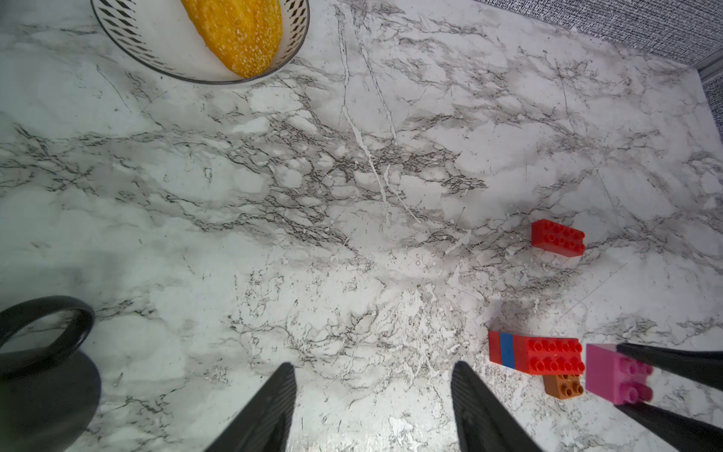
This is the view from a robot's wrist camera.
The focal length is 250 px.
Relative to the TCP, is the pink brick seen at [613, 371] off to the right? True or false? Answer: true
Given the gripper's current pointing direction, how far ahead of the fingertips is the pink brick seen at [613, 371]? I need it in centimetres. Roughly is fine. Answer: about 4 cm
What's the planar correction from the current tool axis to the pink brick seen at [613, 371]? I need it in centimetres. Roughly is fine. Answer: right 16 cm / down 6 cm
